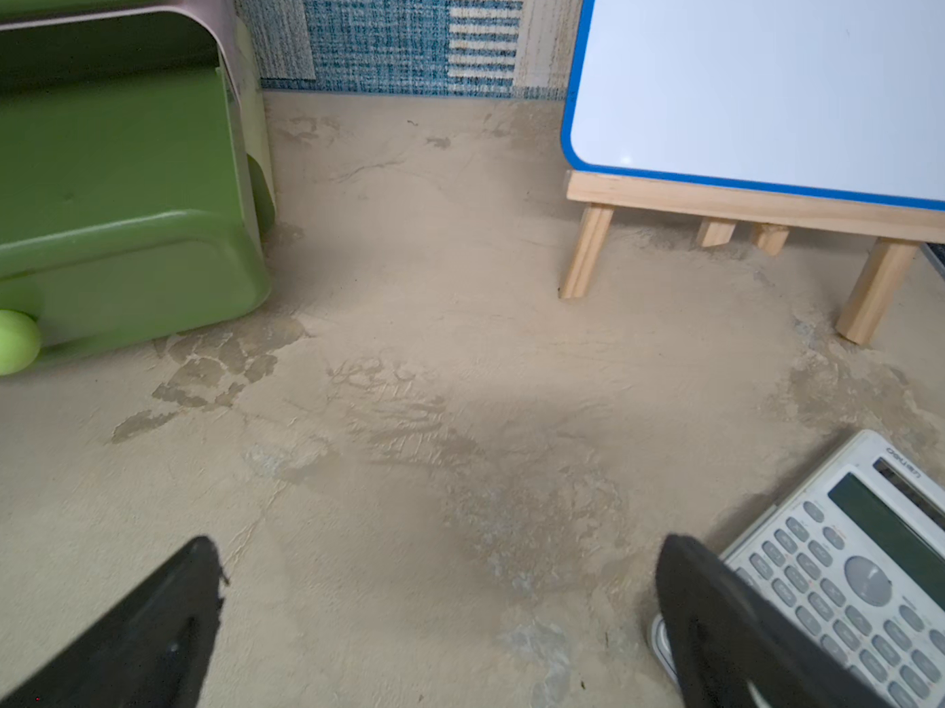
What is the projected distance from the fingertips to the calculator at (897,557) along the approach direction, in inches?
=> Approximately 3.2 in.
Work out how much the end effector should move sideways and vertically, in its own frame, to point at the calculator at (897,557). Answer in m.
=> Shift 0.212 m to the right and 0.107 m down.
